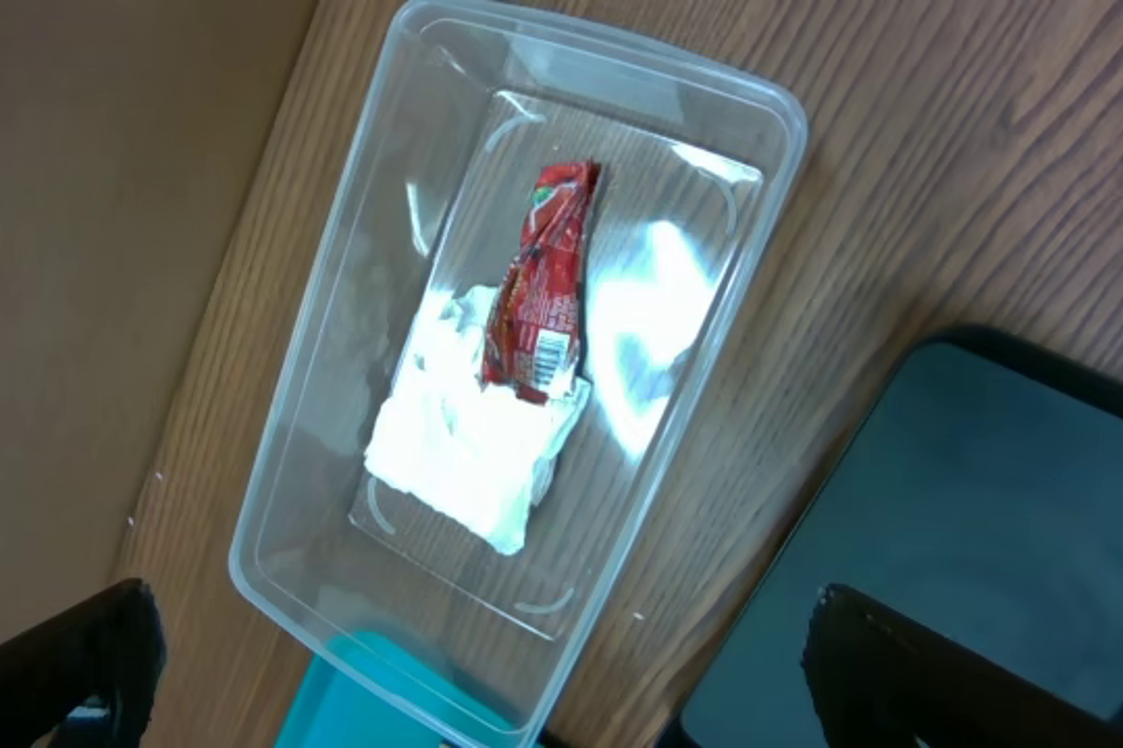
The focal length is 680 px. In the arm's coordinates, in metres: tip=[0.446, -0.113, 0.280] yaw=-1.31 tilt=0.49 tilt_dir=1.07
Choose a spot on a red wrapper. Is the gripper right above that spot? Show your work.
Red wrapper: at (531, 356)
Where the gripper would land: (678, 390)
Gap right in the image ≈ -0.073 m
Gap up in the image ≈ 0.017 m
Image right, in the arm's axes = (cos(yaw), sin(yaw)) = (cos(-1.31), sin(-1.31)) = (0.258, -0.966)
Image up, in the arm's axes = (-sin(yaw), cos(yaw)) = (0.966, 0.258)
Move = gap right × image right + gap up × image up = -0.073 × (0.258, -0.966) + 0.017 × (0.966, 0.258) = (-0.002, 0.075) m
New position = tip + move = (0.446, -0.113) + (-0.002, 0.075) = (0.444, -0.038) m
Length of the move = √((-0.002)² + 0.075²) = 0.075 m
Lined up (within 0.02 m)? 0.075 ≥ 0.02, so no
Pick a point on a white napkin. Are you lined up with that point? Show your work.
White napkin: at (466, 445)
Where the gripper would land: (678, 390)
Gap right in the image ≈ -0.114 m
Gap up in the image ≈ -0.037 m
Image right, in the arm's axes = (cos(yaw), sin(yaw)) = (cos(-1.31), sin(-1.31)) = (0.258, -0.966)
Image up, in the arm's axes = (-sin(yaw), cos(yaw)) = (0.966, 0.258)
Move = gap right × image right + gap up × image up = -0.114 × (0.258, -0.966) + (-0.037) × (0.966, 0.258) = (-0.065, 0.101) m
New position = tip + move = (0.446, -0.113) + (-0.065, 0.101) = (0.381, -0.012) m
Length of the move = √((-0.065)² + 0.101²) = 0.120 m
Lined up (within 0.02 m)? 0.120 ≥ 0.02, so no
